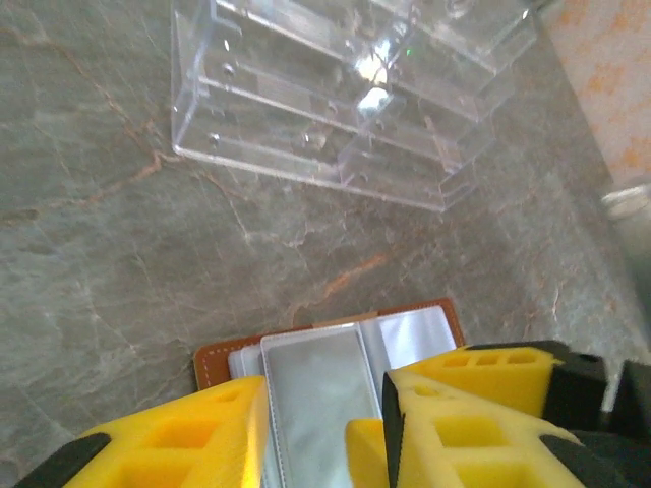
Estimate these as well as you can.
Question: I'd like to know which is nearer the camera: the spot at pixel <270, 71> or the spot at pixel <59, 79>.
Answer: The spot at pixel <59, 79>, I think.

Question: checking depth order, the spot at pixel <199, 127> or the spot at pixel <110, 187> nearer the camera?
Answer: The spot at pixel <110, 187> sits closer.

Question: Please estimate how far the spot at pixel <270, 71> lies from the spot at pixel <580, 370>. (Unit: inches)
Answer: 7.5 inches or so.

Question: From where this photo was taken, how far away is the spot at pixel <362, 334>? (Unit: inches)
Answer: It's roughly 8.0 inches from the lens.

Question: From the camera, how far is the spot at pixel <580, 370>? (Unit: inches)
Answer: 5.3 inches or so.

